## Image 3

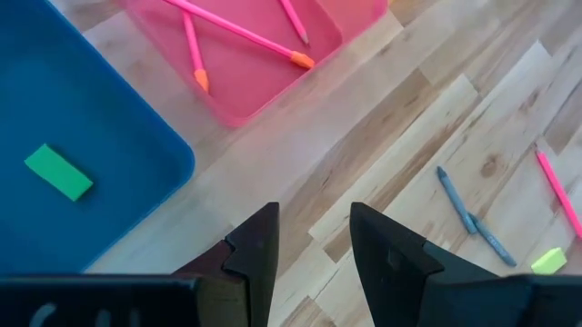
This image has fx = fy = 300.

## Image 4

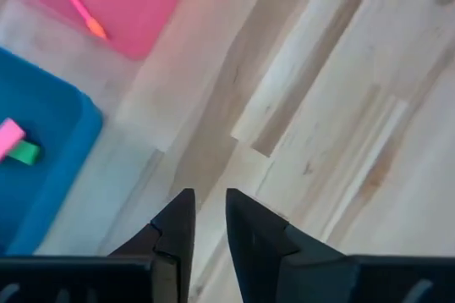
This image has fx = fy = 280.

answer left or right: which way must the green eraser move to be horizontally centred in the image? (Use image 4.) Right.
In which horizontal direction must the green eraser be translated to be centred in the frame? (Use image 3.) Right.
